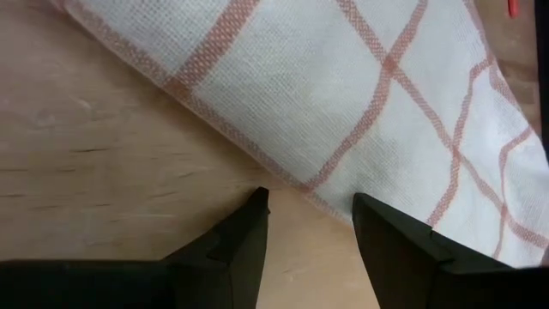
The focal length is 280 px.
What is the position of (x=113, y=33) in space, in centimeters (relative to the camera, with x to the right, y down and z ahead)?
(-4.1, -3.1, 6.9)

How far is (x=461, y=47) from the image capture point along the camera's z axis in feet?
0.434

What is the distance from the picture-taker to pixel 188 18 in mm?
72

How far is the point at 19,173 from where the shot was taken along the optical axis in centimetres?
6.8

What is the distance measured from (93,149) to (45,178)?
0.52 inches

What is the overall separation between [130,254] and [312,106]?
72 millimetres

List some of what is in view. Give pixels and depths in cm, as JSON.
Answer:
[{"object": "hem", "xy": [330, 202], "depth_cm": 10.3}]

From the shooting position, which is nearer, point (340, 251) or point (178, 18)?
point (178, 18)

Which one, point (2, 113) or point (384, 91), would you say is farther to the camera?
point (384, 91)

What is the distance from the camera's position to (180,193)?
92 mm

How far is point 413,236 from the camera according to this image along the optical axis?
0.223 ft

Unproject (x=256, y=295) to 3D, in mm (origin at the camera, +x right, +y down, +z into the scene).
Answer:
(-6, 43, 85)

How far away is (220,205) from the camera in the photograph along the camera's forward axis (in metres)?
0.101

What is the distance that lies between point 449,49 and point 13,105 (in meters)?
0.161

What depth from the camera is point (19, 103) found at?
0.068 meters

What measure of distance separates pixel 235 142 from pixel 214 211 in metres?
0.028

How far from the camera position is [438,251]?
6.0 cm

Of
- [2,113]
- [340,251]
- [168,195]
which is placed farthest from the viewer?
[340,251]
